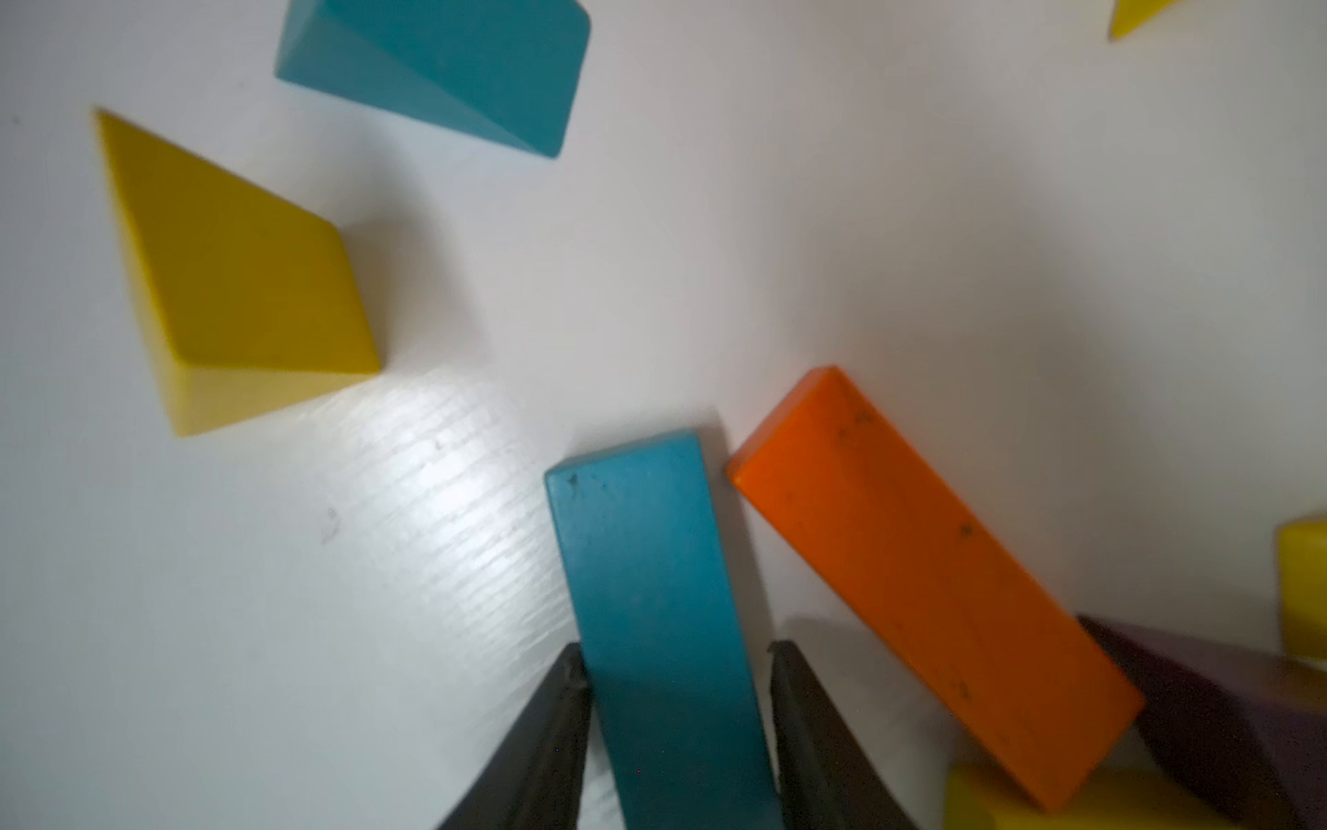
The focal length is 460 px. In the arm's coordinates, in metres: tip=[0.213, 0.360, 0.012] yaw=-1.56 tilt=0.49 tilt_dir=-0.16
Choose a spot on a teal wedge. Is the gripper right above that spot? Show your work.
Teal wedge: pixel (446, 63)
Where the gripper would land: (674, 672)
Offset right in the image ~ -0.041 m
Offset up in the image ~ 0.104 m
Image right, in the arm's axes = (cos(yaw), sin(yaw)) = (cos(-1.56), sin(-1.56)) = (0.011, -1.000)
Image up, in the arm's axes = (-sin(yaw), cos(yaw)) = (1.000, 0.011)
Move = offset right * image right + offset up * image up = -0.041 * (0.011, -1.000) + 0.104 * (1.000, 0.011) = (0.104, 0.042) m
Goal = tip + move = (0.213, 0.360) + (0.104, 0.042) = (0.317, 0.402) m
Distance to move = sqrt(0.104**2 + 0.042**2) = 0.112 m
Lined up (within 0.02 m)? 0.112 >= 0.02, so no
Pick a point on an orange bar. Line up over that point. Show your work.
Orange bar: pixel (927, 575)
Where the gripper would land: (674, 672)
Offset right in the image ~ 0.049 m
Offset up in the image ~ 0.019 m
Image right, in the arm's axes = (cos(yaw), sin(yaw)) = (cos(-1.56), sin(-1.56)) = (0.011, -1.000)
Image up, in the arm's axes = (-sin(yaw), cos(yaw)) = (1.000, 0.011)
Move = offset right * image right + offset up * image up = 0.049 * (0.011, -1.000) + 0.019 * (1.000, 0.011) = (0.020, -0.049) m
Goal = tip + move = (0.213, 0.360) + (0.020, -0.049) = (0.233, 0.311) m
Distance to move = sqrt(0.020**2 + (-0.049)**2) = 0.053 m
Lined up to begin with (within 0.02 m)? 0.053 >= 0.02, so no
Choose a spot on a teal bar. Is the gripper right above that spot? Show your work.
Teal bar: pixel (645, 575)
Where the gripper would land: (674, 672)
Offset right in the image ~ -0.006 m
Offset up in the image ~ 0.020 m
Image right, in the arm's axes = (cos(yaw), sin(yaw)) = (cos(-1.56), sin(-1.56)) = (0.011, -1.000)
Image up, in the arm's axes = (-sin(yaw), cos(yaw)) = (1.000, 0.011)
Move = offset right * image right + offset up * image up = -0.006 * (0.011, -1.000) + 0.020 * (1.000, 0.011) = (0.020, 0.006) m
Goal = tip + move = (0.213, 0.360) + (0.020, 0.006) = (0.233, 0.366) m
Distance to move = sqrt(0.020**2 + 0.006**2) = 0.021 m
Lined up (within 0.02 m)? 0.021 >= 0.02, so no
